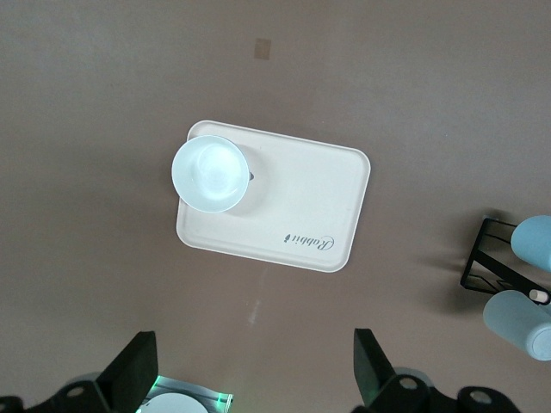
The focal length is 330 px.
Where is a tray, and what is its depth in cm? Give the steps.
Location: (295, 217)
Endpoints: (258, 259), (282, 135)
Apparent span = √((282 − 258)² + (259 − 135)²) = 126 px
Actual span ≈ 21.9 cm
Depth = focal length × actual span ÷ apparent span = 330 × 21.9 ÷ 126 = 57.4 cm
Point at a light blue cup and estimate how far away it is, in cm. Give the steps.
Location: (530, 240)
Endpoints: (531, 218), (531, 263)
Apparent span = 263 − 218 = 45 px
Actual span ≈ 6.5 cm
Depth = focal length × actual span ÷ apparent span = 330 × 6.5 ÷ 45 = 47.7 cm
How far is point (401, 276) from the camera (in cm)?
60.0
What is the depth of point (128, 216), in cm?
58.8
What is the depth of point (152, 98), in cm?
54.2
